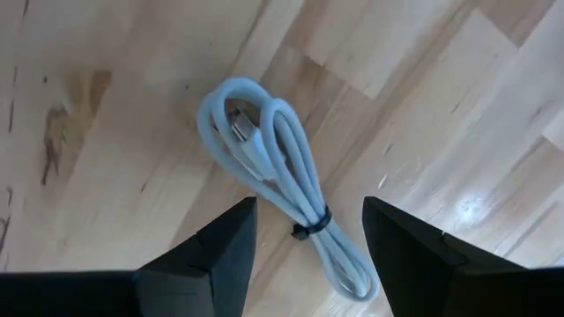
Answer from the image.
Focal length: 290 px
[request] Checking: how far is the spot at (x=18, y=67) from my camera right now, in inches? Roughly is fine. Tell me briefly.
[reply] The spot at (x=18, y=67) appears at a camera distance of 4 in.
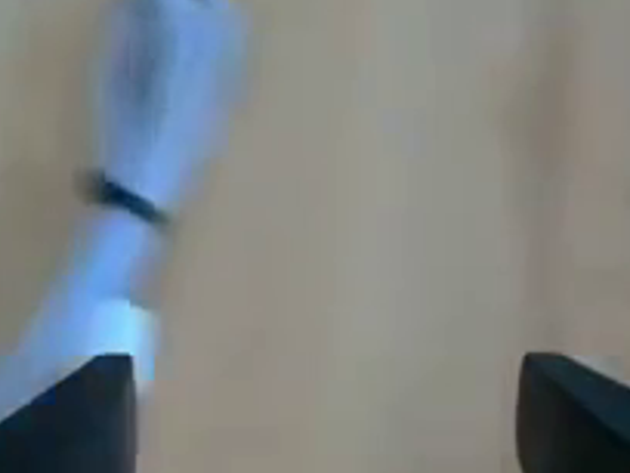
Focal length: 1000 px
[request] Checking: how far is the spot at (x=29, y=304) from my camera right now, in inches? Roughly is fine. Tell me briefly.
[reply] The spot at (x=29, y=304) appears at a camera distance of 9 in.
